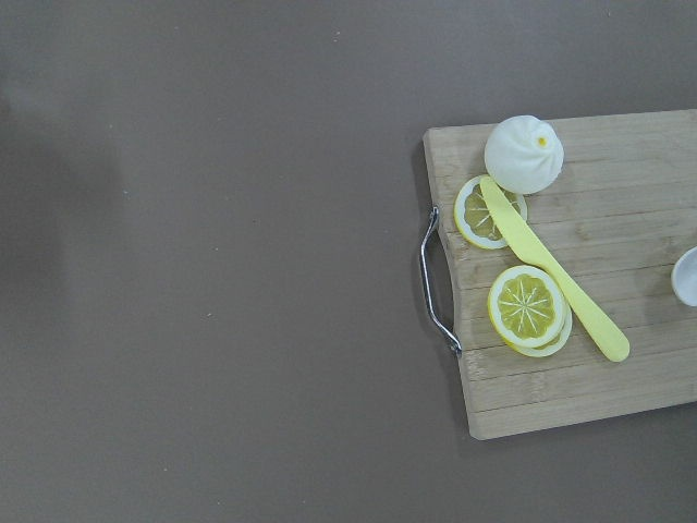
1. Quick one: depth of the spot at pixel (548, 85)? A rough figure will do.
44 cm
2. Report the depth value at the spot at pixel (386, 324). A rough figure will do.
38 cm
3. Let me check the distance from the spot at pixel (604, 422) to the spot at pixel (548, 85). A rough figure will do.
28 cm
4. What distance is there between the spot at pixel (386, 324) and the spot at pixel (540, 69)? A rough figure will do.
26 cm
